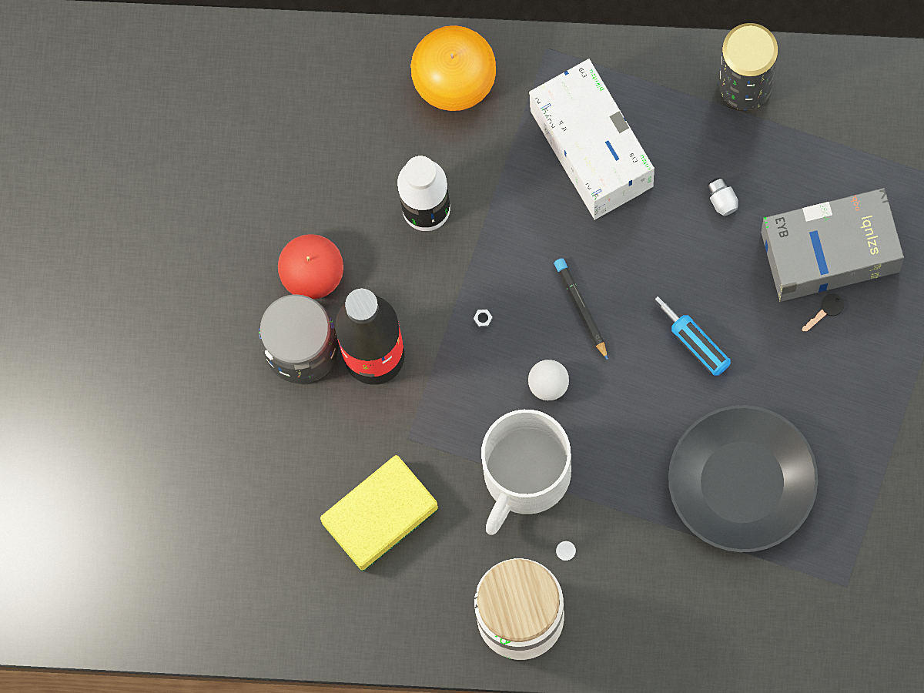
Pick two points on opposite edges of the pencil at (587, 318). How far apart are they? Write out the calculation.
Actual size ≈ 11.0 cm
Edges: (558, 259), (607, 359)
Size in pixels = √((607 − 558)² + (359 − 259)²) = 111 px
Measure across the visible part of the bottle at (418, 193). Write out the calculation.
Actual size ≈ 4.7 cm
Edges: (399, 197), (447, 189)
Size in pixels = √((447 − 399)² + (197 − 189)²) = 49 px
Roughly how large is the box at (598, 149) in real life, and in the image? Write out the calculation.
Actual size ≈ 14.1 cm
Edges: (555, 77), (628, 200)
Size in pixels = √((628 − 555)² + (200 − 77)²) = 143 px
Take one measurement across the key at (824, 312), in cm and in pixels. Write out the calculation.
Actual size ≈ 4.8 cm
Edges: (805, 331), (840, 297)
Size in pixels = √((840 − 805)² + (331 − 297)²) = 49 px
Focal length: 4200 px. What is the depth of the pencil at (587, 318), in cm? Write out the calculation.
Distance from the camera = focal length × actual size / size in pixels = 4200 × 11.0 / 111 = 416.2 cm
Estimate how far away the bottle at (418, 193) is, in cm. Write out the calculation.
Distance from the camera = focal length × actual size / size in pixels = 4200 × 4.7 / 49 = 402.9 cm
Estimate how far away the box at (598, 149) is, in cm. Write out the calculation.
Distance from the camera = focal length × actual size / size in pixels = 4200 × 14.1 / 143 = 414.1 cm
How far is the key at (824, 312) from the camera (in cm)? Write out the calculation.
Distance from the camera = focal length × actual size / size in pixels = 4200 × 4.8 / 49 = 411.4 cm
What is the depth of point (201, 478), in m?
4.105
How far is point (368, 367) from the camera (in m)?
4.037
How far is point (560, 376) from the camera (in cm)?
407.7
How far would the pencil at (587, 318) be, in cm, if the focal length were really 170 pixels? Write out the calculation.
Distance from the camera = focal length × actual size / size in pixels = 170 × 11.0 / 111 = 16.8 cm
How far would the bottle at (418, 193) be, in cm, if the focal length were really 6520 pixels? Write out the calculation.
Distance from the camera = focal length × actual size / size in pixels = 6520 × 4.7 / 49 = 625.4 cm
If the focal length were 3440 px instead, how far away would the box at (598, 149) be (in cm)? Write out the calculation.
Distance from the camera = focal length × actual size / size in pixels = 3440 × 14.1 / 143 = 339.2 cm
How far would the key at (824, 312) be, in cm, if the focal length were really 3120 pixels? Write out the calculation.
Distance from the camera = focal length × actual size / size in pixels = 3120 × 4.8 / 49 = 305.6 cm
